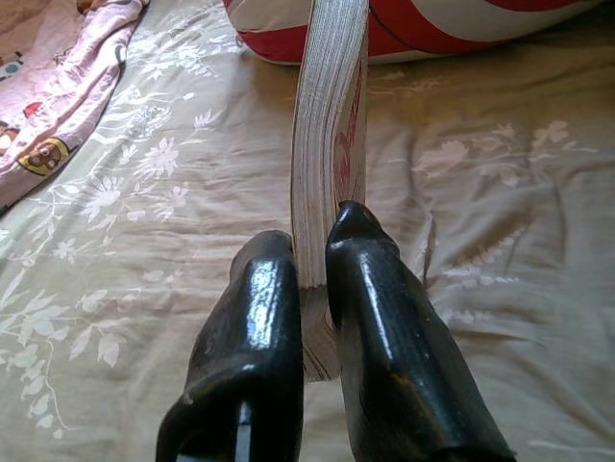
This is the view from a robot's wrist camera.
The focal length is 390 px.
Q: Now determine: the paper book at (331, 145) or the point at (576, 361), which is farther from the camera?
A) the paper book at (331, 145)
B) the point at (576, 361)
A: B) the point at (576, 361)
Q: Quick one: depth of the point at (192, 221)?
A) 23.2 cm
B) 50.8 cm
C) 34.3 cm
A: B) 50.8 cm
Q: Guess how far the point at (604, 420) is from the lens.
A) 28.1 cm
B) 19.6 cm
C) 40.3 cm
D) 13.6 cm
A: A) 28.1 cm
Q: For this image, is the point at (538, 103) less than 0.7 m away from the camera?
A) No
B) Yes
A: B) Yes
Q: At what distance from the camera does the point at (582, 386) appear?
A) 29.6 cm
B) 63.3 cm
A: A) 29.6 cm
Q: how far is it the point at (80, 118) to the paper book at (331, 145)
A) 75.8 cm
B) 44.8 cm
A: A) 75.8 cm
